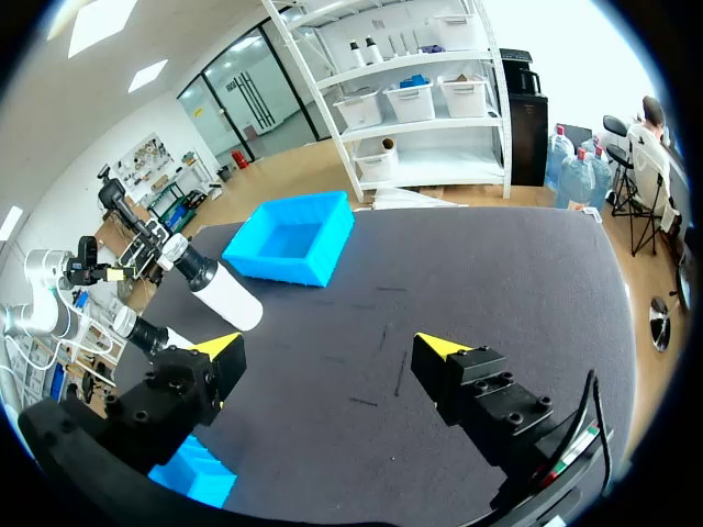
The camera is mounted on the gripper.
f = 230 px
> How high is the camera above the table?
Roughly 28.1 centimeters
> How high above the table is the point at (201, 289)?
Roughly 12.4 centimeters
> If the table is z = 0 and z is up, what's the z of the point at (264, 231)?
Roughly 2.6 centimeters
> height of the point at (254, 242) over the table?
Roughly 3.3 centimeters
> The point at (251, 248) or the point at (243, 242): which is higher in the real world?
The point at (243, 242)
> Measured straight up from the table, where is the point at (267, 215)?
Roughly 4.6 centimeters
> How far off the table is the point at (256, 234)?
Roughly 3.9 centimeters
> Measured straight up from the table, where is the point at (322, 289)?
Roughly 0.0 centimeters
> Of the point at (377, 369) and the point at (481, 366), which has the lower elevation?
The point at (377, 369)
